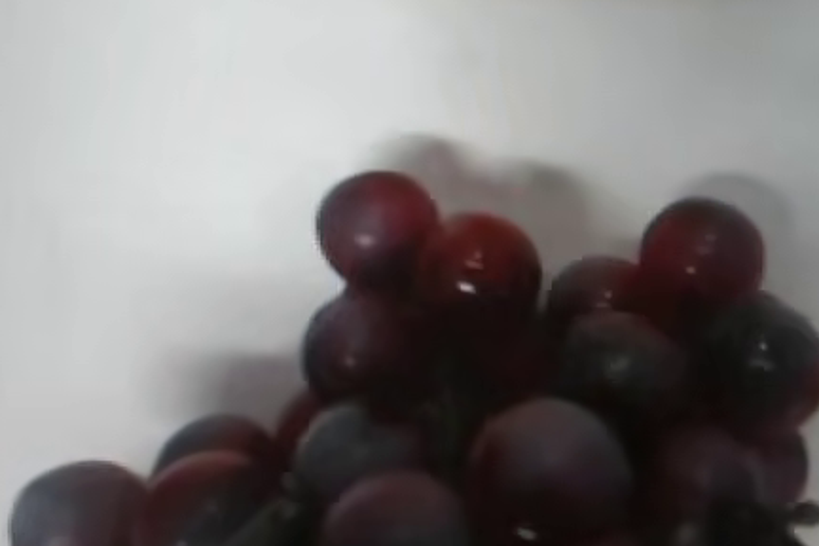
1. How far should the jaws open to grab the grape, in mm?
roughly 20 mm
